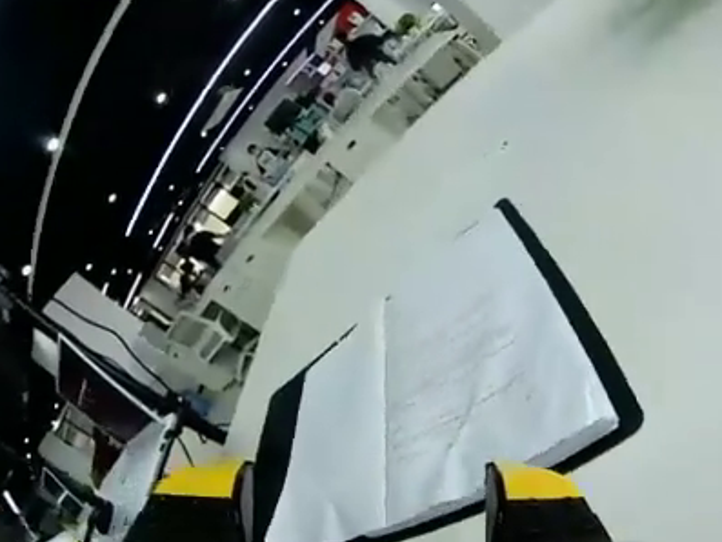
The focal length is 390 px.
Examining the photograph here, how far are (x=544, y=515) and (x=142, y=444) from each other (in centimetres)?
78.1

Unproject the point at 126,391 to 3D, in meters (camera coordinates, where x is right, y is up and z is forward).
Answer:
(-0.391, -0.194, 0.528)

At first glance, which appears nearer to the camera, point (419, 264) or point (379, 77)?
point (419, 264)

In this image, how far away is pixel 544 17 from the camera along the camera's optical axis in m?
0.777

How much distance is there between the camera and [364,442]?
1.124ft

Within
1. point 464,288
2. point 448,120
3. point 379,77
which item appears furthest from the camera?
point 379,77

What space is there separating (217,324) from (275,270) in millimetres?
820

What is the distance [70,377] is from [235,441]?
0.368m

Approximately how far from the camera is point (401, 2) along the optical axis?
5.422m

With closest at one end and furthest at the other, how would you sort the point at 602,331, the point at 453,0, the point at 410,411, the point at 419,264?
the point at 602,331 < the point at 410,411 < the point at 419,264 < the point at 453,0

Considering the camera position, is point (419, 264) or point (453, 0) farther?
point (453, 0)

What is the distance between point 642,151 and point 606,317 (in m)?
0.181

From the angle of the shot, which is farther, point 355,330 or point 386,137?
point 386,137

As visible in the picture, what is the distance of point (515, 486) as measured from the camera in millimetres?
81

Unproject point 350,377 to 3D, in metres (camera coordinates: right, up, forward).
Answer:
(-0.013, -0.128, 0.450)

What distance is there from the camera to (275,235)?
294.8cm

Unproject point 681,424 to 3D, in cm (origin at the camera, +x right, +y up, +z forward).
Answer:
(17.6, -7.9, 14.2)

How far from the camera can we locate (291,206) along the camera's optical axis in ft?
11.085

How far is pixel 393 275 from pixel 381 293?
0.107ft

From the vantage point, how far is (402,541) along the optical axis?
0.785 feet

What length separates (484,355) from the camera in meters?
0.292

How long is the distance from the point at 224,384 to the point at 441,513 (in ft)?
11.685

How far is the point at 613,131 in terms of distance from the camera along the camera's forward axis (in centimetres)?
33.0
